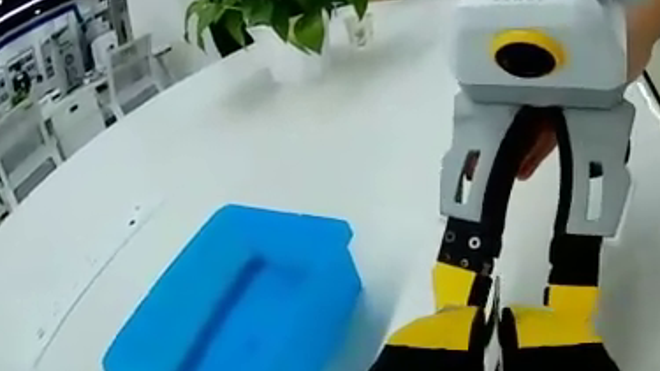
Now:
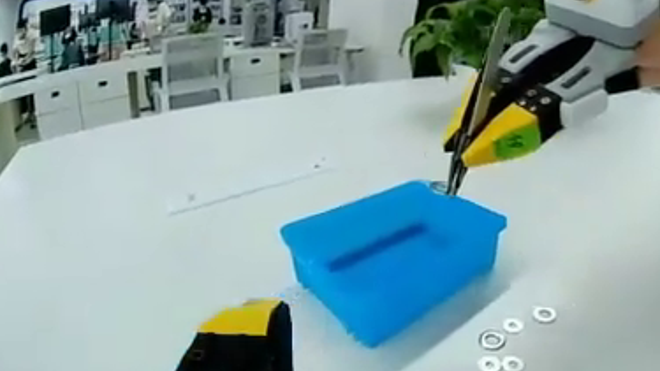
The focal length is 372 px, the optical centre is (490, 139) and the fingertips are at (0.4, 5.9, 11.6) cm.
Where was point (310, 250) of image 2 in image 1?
out of view
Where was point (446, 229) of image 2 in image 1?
[287, 257]
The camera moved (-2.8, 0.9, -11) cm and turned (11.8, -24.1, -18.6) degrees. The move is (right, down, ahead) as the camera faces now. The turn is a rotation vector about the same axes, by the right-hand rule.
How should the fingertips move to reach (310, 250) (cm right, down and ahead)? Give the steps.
In image 1: out of view, so can't triangulate
Estimated depth ≈ 28.8 cm
Right of the camera ≈ -15.7 cm
Down from the camera ≈ 9.7 cm
From the fingertips = (right, down, depth) - fingertips = (-15.7, 9.7, 28.8) - (0.4, 5.9, 11.6) = (-16.1, 3.8, 17.2) cm
Between the fingers? no
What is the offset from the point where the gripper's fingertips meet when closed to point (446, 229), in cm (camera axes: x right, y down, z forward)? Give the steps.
In image 1: (287, 257)
Lens distortion: noticeable, but triangulation still works here
Corrected for the turn = (287, 257) rotated by (-11.8, 24.1, 18.6) degrees = (416, 280)
Parallax in y = 280 - 229 = 51 px
Pixels from centre = 280 - 139 = 141 px
Depth = (focal length * move down - pixels from centre * move ahead) / parallax = (372 * 0.9 - 141 * (-11)) / 51 = (334.8 - (-1551)) / 51 = 1885.8 / 51 = 37.0 cm
Right of the camera ≈ -4.5 cm
Down from the camera ≈ 9.1 cm
From the fingertips = (right, down, depth) - fingertips = (-4.5, 9.1, 37.0) - (0.4, 5.9, 11.6) = (-4.9, 3.2, 25.4) cm
Between the fingers? no
